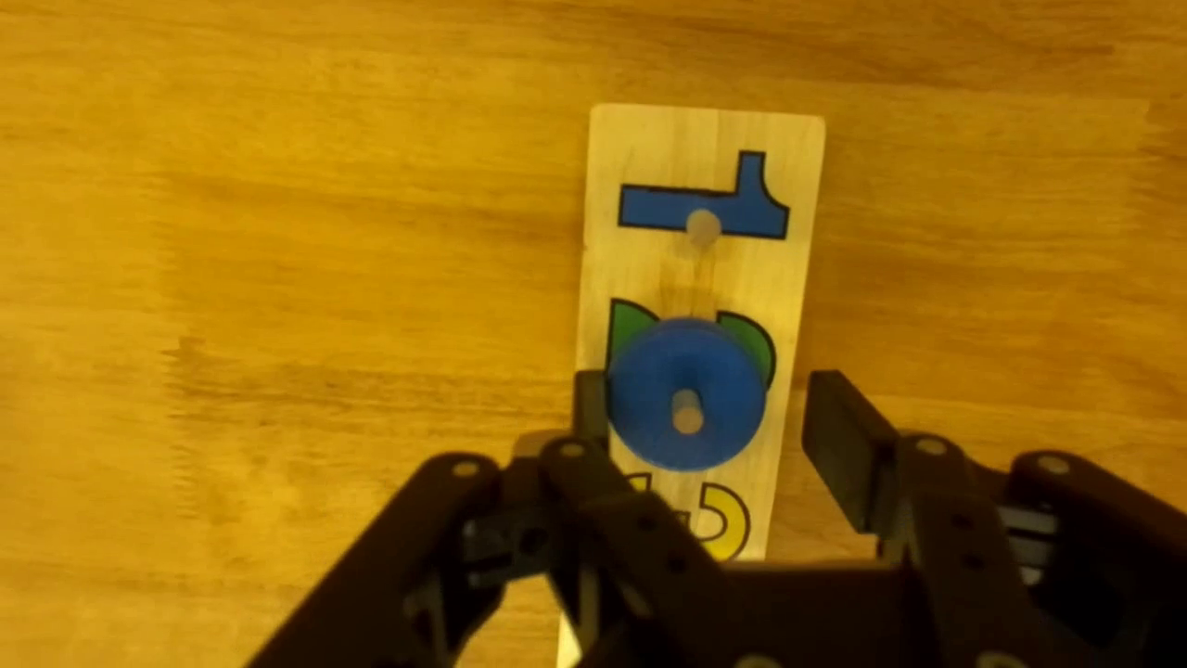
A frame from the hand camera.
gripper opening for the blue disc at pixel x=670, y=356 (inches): 1.4
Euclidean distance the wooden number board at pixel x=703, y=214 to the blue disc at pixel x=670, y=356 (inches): 1.4
